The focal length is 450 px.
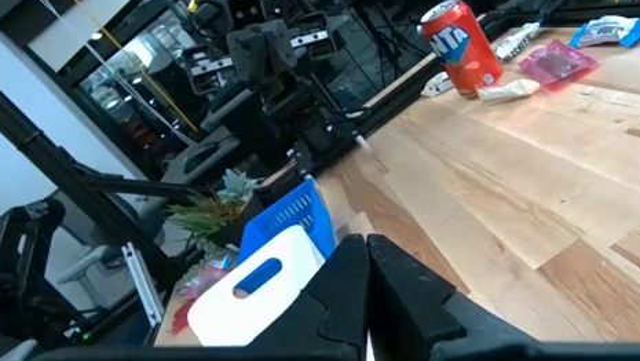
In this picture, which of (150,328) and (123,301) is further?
(123,301)

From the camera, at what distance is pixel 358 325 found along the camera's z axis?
0.064m

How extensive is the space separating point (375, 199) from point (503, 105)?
19.2 cm

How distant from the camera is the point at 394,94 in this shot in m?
0.799

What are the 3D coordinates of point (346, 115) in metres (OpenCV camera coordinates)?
(0.050, -0.124, 0.844)

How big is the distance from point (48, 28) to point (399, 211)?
381.0 centimetres

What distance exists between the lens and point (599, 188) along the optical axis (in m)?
0.331

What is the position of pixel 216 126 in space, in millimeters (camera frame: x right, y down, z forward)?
(-326, -172, 1417)

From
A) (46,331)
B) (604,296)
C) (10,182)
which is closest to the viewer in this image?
(604,296)

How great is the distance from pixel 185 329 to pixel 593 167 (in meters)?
0.528

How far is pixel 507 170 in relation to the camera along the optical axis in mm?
426

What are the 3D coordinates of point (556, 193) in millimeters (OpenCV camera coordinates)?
(192, 11, 357)

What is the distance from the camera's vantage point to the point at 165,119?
3.668 m

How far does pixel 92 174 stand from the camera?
2.416 feet

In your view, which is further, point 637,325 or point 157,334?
point 157,334

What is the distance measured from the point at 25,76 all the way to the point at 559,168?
3761mm

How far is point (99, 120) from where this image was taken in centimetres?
357.6

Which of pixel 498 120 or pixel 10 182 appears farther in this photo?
pixel 10 182

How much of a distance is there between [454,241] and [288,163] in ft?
1.913

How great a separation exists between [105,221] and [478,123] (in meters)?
0.606

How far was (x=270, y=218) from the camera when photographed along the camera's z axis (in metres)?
0.599

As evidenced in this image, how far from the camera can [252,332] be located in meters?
0.442

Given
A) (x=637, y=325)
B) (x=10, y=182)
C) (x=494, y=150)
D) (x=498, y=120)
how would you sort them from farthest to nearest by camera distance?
(x=10, y=182) > (x=498, y=120) > (x=494, y=150) > (x=637, y=325)
